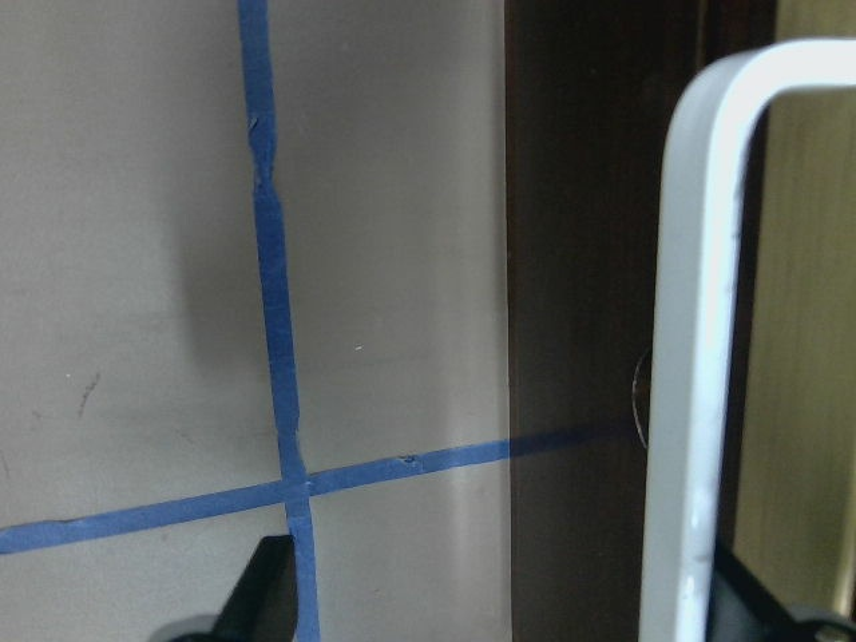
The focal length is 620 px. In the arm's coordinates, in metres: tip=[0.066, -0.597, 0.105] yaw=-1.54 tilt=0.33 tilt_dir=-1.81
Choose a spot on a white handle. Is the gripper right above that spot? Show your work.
White handle: pixel (685, 376)
Where the gripper would land: (380, 411)
Offset right in the image ~ 0.035 m
Offset up in the image ~ 0.050 m
Image right, in the arm's axes = (cos(yaw), sin(yaw)) = (cos(-1.54), sin(-1.54)) = (0.031, -1.000)
Image up, in the arm's axes = (-sin(yaw), cos(yaw)) = (1.000, 0.031)
Move = offset right * image right + offset up * image up = 0.035 * (0.031, -1.000) + 0.050 * (1.000, 0.031) = (0.051, -0.033) m
Goal = tip + move = (0.066, -0.597) + (0.051, -0.033) = (0.117, -0.630) m
Length of the move = sqrt(0.051**2 + (-0.033)**2) = 0.061 m
Lined up (within 0.02 m)? 0.061 >= 0.02, so no
